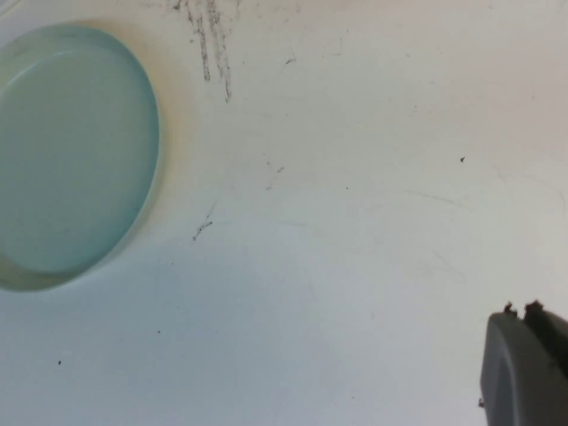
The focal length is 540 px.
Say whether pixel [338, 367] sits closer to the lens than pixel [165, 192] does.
Yes

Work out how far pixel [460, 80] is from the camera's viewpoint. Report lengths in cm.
30.4

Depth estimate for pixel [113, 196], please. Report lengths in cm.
36.7

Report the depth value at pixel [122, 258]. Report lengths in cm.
36.1

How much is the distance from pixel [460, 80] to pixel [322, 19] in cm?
9.8

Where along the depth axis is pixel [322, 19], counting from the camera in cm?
34.4

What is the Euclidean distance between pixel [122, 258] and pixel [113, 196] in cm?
4.2

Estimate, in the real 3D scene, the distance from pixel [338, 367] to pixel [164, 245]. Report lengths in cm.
13.8

